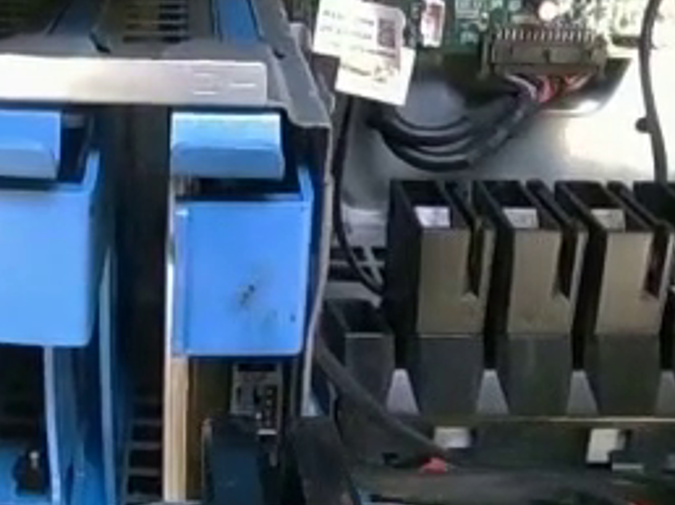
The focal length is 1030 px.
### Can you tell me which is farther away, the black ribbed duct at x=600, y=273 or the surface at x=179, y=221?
The black ribbed duct at x=600, y=273.

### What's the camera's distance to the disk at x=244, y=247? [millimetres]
Around 158 mm.

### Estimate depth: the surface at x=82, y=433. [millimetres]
Around 210 mm.

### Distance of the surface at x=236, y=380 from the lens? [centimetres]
Around 17.3 cm.

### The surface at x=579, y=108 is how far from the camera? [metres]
Around 0.314 m.

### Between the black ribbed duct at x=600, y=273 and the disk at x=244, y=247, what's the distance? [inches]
Around 4.4 in.

